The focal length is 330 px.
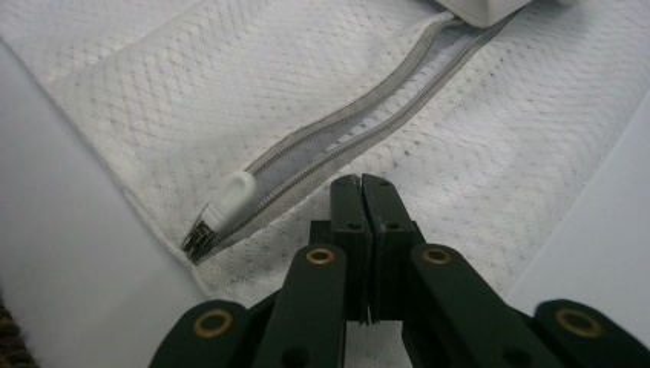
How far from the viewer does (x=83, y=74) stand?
0.151m

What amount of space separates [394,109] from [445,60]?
0.138ft

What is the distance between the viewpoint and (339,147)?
12.2 centimetres

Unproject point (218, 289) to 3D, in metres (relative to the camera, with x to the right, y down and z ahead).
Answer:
(-0.029, 0.028, 0.089)

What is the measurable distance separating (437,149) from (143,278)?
0.114 m

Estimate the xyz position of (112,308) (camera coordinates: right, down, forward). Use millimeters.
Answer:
(-67, 39, 104)

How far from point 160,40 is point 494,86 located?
0.161 meters

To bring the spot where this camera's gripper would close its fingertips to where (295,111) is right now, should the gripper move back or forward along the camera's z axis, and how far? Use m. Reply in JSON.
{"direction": "forward", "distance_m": 0.028}

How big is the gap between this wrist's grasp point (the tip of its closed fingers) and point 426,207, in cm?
2.4

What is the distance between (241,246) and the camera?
3.67 inches

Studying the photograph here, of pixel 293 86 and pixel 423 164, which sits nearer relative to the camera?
pixel 423 164

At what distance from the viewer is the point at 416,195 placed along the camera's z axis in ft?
0.354

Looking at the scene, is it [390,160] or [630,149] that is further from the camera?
[630,149]

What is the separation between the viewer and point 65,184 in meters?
0.125

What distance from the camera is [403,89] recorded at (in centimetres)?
14.9

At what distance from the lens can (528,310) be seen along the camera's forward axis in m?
0.109

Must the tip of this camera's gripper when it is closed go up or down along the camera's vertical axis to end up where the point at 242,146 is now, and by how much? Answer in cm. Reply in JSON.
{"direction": "up", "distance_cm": 2.2}

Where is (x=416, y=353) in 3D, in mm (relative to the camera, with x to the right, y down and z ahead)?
(20, 36, 71)

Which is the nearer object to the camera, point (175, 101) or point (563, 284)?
point (563, 284)

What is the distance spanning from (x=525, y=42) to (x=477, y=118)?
0.182ft

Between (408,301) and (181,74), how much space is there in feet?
0.452

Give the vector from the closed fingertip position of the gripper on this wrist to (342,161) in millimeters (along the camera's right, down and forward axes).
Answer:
(-4, -15, 2)

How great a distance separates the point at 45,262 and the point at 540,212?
17.4 cm

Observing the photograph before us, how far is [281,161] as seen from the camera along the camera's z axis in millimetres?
116

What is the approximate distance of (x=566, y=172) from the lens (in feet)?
0.425
